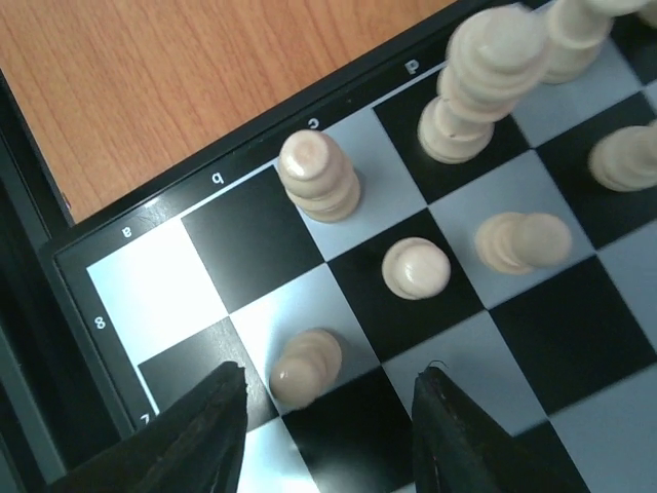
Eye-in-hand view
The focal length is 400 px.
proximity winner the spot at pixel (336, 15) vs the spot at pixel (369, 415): spot at pixel (369, 415)
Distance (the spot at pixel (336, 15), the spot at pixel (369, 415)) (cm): 12.4
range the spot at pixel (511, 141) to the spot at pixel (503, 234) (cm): 3.1
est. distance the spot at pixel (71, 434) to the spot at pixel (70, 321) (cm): 5.1
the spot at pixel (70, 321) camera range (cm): 12.0
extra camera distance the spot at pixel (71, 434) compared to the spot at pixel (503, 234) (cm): 4.9
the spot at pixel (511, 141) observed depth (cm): 10.7
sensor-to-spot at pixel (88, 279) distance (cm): 11.9
